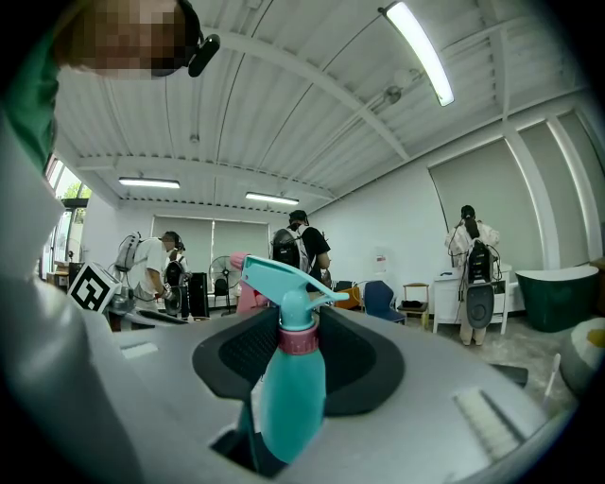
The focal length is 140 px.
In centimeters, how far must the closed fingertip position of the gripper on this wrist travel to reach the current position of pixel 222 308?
397.2

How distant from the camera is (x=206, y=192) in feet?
9.143

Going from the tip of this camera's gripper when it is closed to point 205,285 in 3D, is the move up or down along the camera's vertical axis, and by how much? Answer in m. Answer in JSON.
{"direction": "down", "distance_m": 0.930}

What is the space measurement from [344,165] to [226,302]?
4.042 metres

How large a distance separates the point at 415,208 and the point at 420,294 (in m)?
1.357

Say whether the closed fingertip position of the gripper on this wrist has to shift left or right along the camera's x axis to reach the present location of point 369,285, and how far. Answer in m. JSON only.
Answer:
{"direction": "right", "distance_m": 0.913}

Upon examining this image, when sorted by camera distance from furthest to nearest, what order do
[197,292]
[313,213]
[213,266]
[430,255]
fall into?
[313,213] → [213,266] → [197,292] → [430,255]

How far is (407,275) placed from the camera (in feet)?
6.664

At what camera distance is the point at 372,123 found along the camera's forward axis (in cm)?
129.9

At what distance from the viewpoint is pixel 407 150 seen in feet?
5.901

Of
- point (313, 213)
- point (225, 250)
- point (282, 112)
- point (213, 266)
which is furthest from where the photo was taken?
point (313, 213)

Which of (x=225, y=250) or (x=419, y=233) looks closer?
(x=419, y=233)

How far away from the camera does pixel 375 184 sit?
8.431ft

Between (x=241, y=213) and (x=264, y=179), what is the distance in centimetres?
183.2

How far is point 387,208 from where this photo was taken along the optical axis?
2393 millimetres

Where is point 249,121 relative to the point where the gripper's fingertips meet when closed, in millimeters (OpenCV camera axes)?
(-608, -1452, 1276)

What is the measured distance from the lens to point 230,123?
4.419 ft

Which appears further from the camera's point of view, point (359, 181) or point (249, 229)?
point (249, 229)

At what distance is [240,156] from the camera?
6.376 ft

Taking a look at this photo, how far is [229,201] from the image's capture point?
11.094ft

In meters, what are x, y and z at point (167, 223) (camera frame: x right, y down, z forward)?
(-3.466, -0.383, 2.943)

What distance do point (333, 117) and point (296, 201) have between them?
1766mm

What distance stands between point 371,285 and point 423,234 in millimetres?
1228

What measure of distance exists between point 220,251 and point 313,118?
3.599m

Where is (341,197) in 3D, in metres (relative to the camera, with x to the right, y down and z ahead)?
(0.987, -0.986, 3.290)

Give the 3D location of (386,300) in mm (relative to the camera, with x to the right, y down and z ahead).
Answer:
(1107, 802, 1609)

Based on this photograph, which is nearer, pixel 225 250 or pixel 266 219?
pixel 225 250
